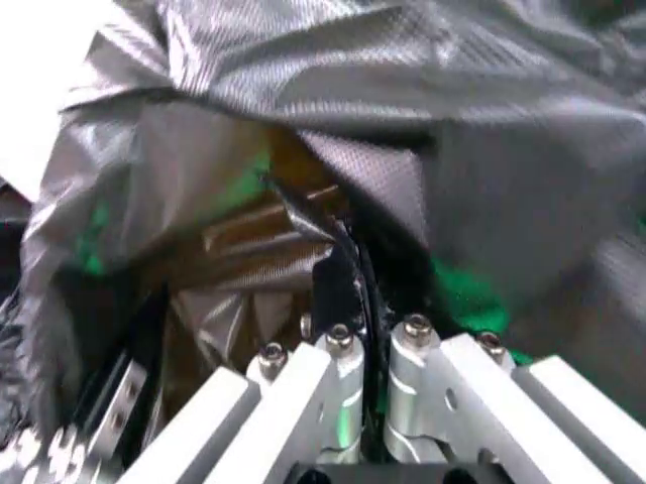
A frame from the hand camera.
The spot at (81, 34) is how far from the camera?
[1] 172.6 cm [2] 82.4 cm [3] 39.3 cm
[3] 39.3 cm
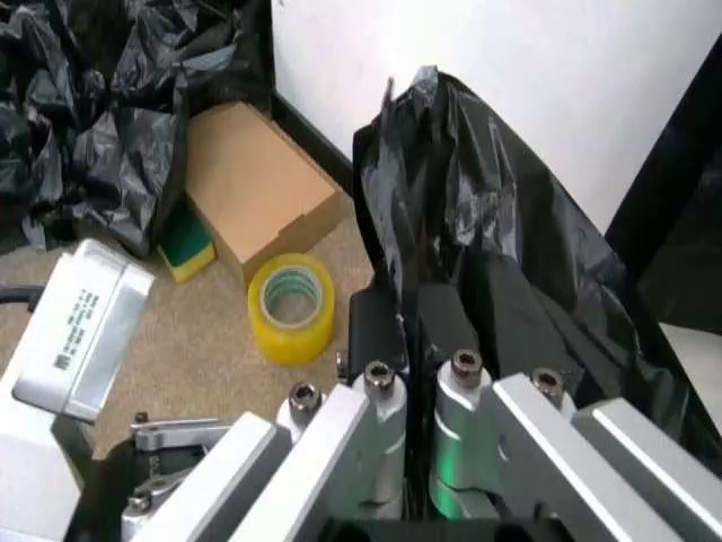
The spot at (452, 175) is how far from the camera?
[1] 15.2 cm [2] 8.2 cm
[1] 15.2 cm
